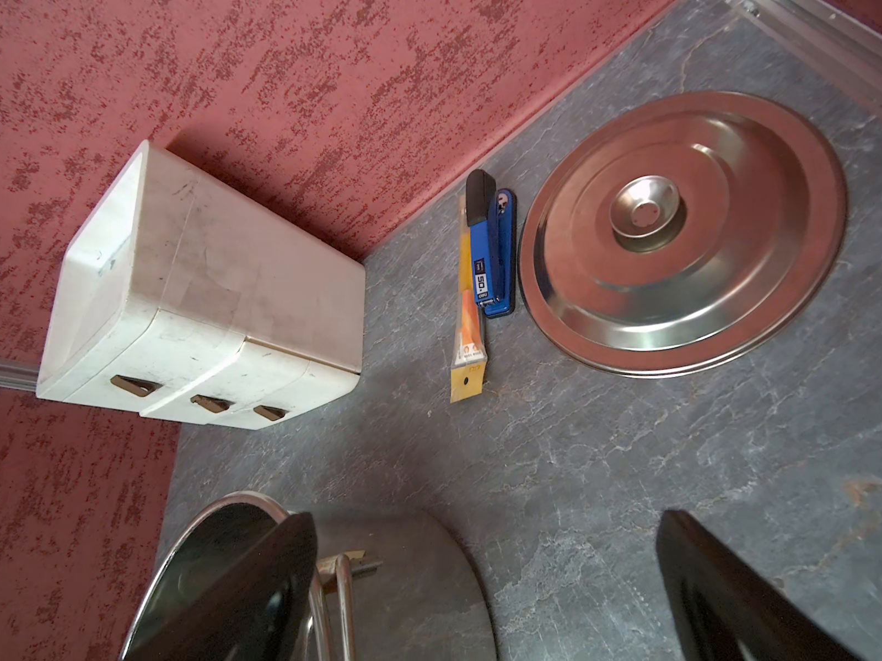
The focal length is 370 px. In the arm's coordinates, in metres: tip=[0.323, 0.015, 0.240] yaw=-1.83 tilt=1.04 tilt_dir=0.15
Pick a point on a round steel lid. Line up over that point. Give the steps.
Round steel lid: pixel (683, 228)
Where the gripper would land: (664, 524)
Gap right in the picture: about 0.059 m
Gap up in the picture: about 0.207 m
Picture right, in the arm's axes = (cos(yaw), sin(yaw)) = (cos(-1.83), sin(-1.83)) = (-0.256, -0.967)
Picture up, in the arm's axes = (-sin(yaw), cos(yaw)) = (0.967, -0.256)
Move = gap right * picture right + gap up * picture up = 0.059 * (-0.256, -0.967) + 0.207 * (0.967, -0.256) = (0.185, -0.110) m
Goal = tip + move = (0.323, 0.015) + (0.185, -0.110) = (0.508, -0.095) m
Length of the move = sqrt(0.185^2 + (-0.110)^2) = 0.215 m
Lined up before moving (within 0.02 m)? 0.215 >= 0.02, so no
